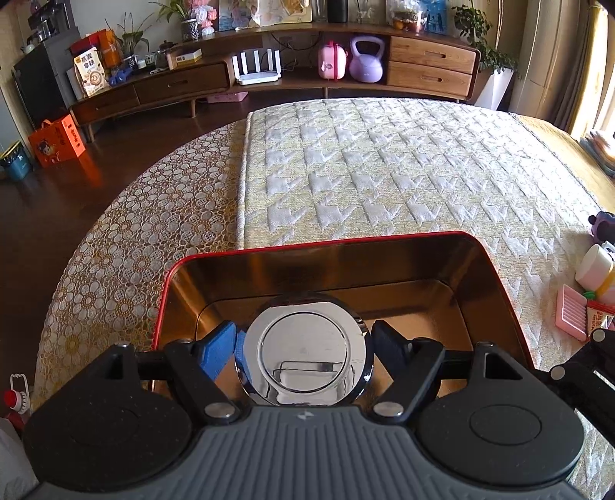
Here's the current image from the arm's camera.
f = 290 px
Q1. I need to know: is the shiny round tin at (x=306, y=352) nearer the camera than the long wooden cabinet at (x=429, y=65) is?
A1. yes

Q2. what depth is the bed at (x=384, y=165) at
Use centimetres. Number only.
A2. 29.5

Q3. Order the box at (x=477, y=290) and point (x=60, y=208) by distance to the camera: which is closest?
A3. box at (x=477, y=290)

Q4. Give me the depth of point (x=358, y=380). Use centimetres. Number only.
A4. 13.3

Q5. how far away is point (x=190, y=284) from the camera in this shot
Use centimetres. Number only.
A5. 15.9

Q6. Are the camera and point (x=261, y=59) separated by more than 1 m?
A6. yes

